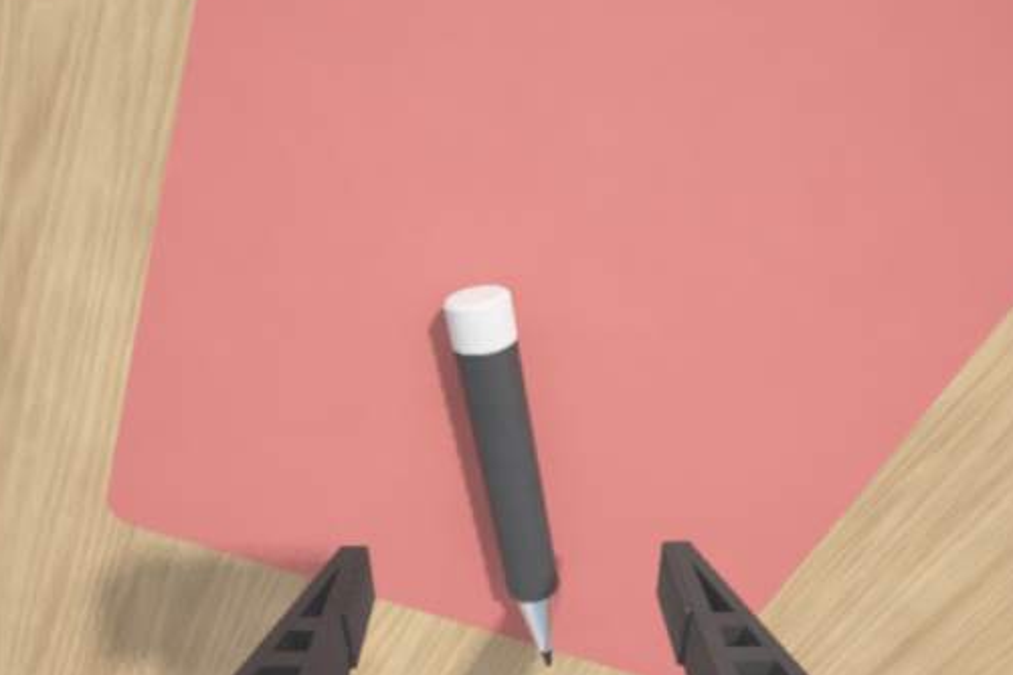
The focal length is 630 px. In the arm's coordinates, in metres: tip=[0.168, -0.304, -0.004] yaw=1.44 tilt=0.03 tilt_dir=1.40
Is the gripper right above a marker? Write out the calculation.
Marker: at (506, 451)
Spot straight below the gripper: (510, 493)
Gap right in the picture ≈ -0.002 m
Gap up in the picture ≈ 0.013 m
Picture right, in the arm's axes = (cos(yaw), sin(yaw)) = (cos(1.44), sin(1.44)) = (0.130, 0.991)
Picture up, in the arm's axes = (-sin(yaw), cos(yaw)) = (-0.991, 0.130)
Move = gap right * picture right + gap up * picture up = -0.002 * (0.130, 0.991) + 0.013 * (-0.991, 0.130) = (-0.013, 0.000) m
New position = tip + move = (0.168, -0.304) + (-0.013, 0.000) = (0.155, -0.304) m
Distance to move = sqrt((-0.013)^2 + 0.000^2) = 0.013 m
Lined up (within 0.02 m)? 0.013 < 0.02, so yes
